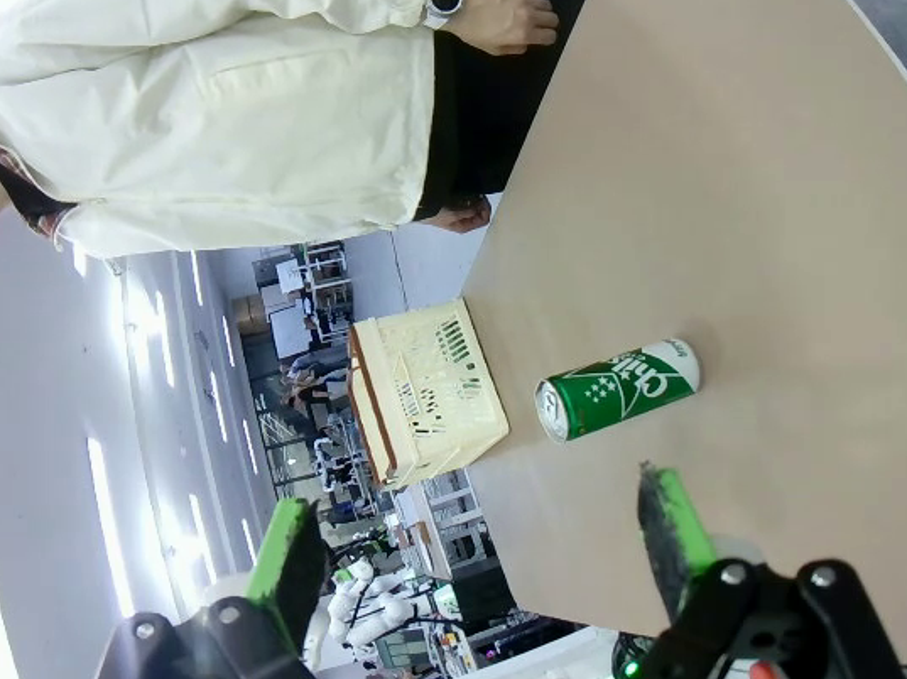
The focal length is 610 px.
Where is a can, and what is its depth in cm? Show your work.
Pixel: (617, 389)
Opposite edges: (609, 360), (628, 419)
Apparent span = sqrt((628 - 609)^2 + (419 - 360)^2) = 62 px
Physical span ≈ 5.0 cm
Distance from the camera = focal length * physical span / apparent span = 610 * 5.0 / 62 = 49.2 cm
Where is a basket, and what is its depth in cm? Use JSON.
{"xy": [423, 389], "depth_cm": 98.1}
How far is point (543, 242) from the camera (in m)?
0.72
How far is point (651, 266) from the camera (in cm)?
53.1
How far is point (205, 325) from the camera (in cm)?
529.7
